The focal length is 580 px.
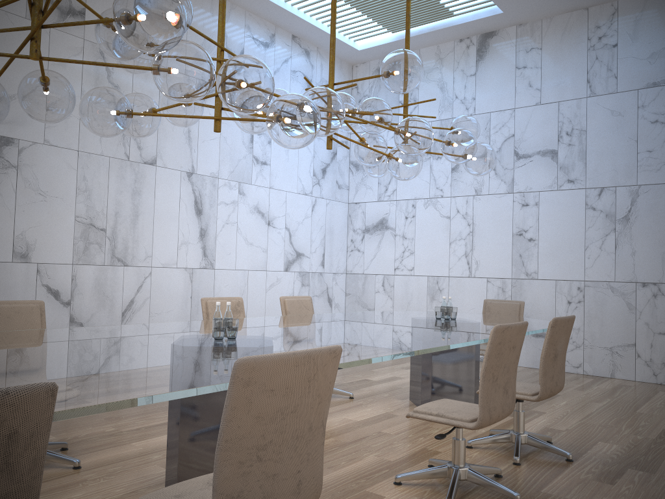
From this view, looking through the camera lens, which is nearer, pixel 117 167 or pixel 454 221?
pixel 117 167

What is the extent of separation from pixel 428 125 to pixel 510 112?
4.98m

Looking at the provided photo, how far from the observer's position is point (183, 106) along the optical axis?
149 inches

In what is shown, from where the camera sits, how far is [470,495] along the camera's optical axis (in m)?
3.29

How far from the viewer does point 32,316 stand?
12.6 ft

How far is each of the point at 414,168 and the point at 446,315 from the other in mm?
1751

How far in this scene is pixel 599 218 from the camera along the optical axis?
767cm

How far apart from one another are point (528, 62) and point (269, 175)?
13.6 feet

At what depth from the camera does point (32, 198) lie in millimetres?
5949

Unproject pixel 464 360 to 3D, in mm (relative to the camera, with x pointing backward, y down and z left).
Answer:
(-5358, 1036, -1230)

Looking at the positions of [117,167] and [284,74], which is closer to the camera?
[117,167]

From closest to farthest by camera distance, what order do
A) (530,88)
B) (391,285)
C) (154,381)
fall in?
(154,381) < (530,88) < (391,285)

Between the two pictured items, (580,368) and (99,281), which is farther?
(580,368)

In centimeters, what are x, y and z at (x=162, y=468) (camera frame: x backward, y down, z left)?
(-356, 136, 105)

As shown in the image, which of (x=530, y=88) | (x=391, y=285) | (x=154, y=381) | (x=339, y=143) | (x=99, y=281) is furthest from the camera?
(x=391, y=285)

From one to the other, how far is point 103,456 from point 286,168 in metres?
5.91

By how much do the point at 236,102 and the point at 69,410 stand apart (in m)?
1.64

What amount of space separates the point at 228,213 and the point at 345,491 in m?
5.35

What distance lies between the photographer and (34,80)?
2.97 metres

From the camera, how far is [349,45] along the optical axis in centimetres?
947

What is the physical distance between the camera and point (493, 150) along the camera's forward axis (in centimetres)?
472

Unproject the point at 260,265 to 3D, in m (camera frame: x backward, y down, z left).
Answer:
(-8.55, 0.24, 1.07)

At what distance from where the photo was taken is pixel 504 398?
3.28 meters
